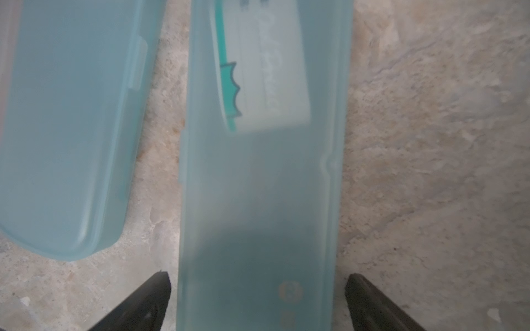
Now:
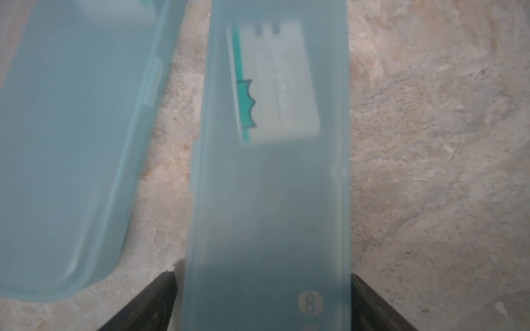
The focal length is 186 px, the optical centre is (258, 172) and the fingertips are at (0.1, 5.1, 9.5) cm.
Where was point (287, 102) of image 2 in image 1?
[274, 86]
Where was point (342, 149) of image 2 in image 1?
[334, 139]
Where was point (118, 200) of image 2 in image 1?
[115, 182]
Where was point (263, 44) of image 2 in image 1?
[249, 17]
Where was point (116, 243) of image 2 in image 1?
[118, 218]
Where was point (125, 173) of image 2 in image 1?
[120, 157]
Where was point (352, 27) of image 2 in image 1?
out of view
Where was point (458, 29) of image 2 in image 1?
out of view
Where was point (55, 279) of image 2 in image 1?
[70, 242]
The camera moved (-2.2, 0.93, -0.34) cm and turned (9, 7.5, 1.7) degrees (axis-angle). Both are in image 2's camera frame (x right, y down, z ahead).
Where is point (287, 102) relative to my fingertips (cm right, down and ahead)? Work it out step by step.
Same point in image 1: (274, 86)
Lens distortion: small
Corrected for the turn = (274, 86) rotated by (-9, -7.5, -1.7) degrees = (247, 119)
Parallax in x = 247 − 287 = -40 px
Pixels from centre = 247 − 258 = -11 px
Depth = (focal length × move right − pixels from centre × move ahead) / parallax = (186 × (-2.2) − (-11) × (-0.34)) / (-40) = (-409.2 − 3.74) / (-40) = -412.94 / (-40) = 10.3 cm
Right of the camera ≈ 1.7 cm
Down from the camera ≈ -3.7 cm
Offset = (right, down, depth) − fingertips = (1.7, -3.7, 10.3) − (0.1, 5.1, 9.5) = (1.6, -8.8, 0.8) cm
Would closing now pinch that exact spot? no
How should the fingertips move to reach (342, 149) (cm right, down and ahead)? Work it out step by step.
Same point in image 1: (334, 139)
Lens distortion: small
Corrected for the turn = (334, 139) rotated by (-9, -7.5, -1.7) degrees = (305, 168)
Parallax in x = 305 − 342 = -37 px
Pixels from centre = 305 − 258 = 47 px
Depth = (focal length × move right − pixels from centre × move ahead) / parallax = (186 × (-2.2) − 47 × (-0.34)) / (-37) = (-409.2 − (-15.98)) / (-37) = -393.22 / (-37) = 10.6 cm
Right of the camera ≈ 4.9 cm
Down from the camera ≈ -1.2 cm
Offset = (right, down, depth) − fingertips = (4.9, -1.2, 10.6) − (0.1, 5.1, 9.5) = (4.8, -6.3, 1.1) cm
Would closing now pinch that exact spot? no
